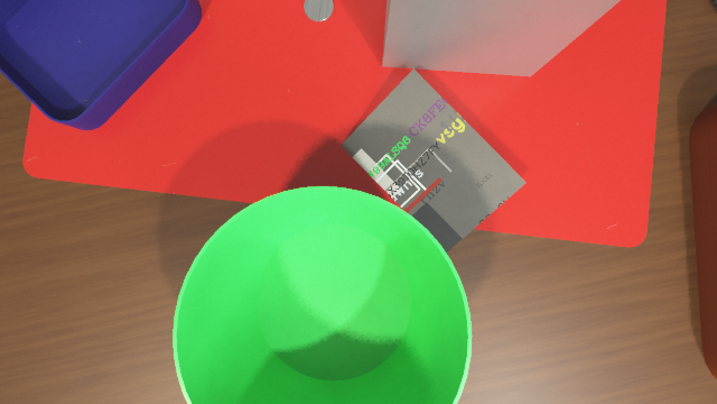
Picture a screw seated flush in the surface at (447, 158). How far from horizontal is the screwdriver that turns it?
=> 75 degrees
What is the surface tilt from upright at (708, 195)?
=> 0 degrees
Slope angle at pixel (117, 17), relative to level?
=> 0 degrees
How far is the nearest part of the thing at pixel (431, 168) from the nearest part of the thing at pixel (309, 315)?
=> 2.2 centimetres
